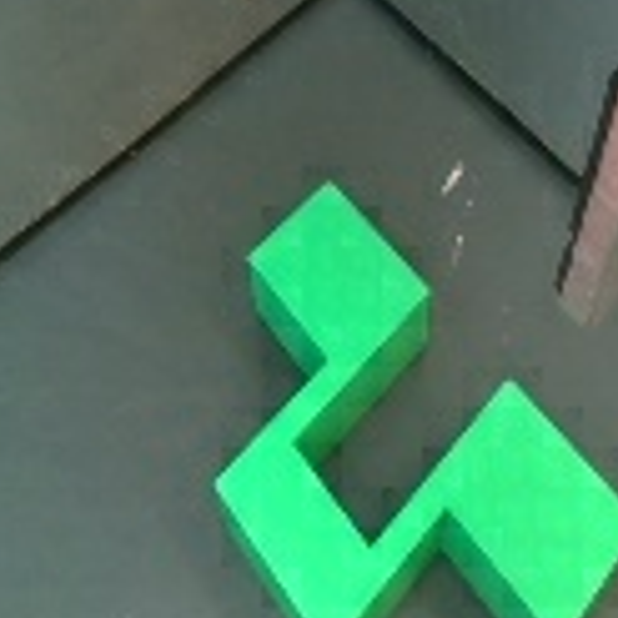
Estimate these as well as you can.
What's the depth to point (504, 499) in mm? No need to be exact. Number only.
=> 272
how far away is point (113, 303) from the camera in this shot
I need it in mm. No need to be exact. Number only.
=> 354
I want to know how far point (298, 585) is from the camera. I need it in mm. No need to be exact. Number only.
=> 265
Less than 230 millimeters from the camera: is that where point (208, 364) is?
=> No
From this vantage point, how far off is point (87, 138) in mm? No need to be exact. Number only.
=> 374
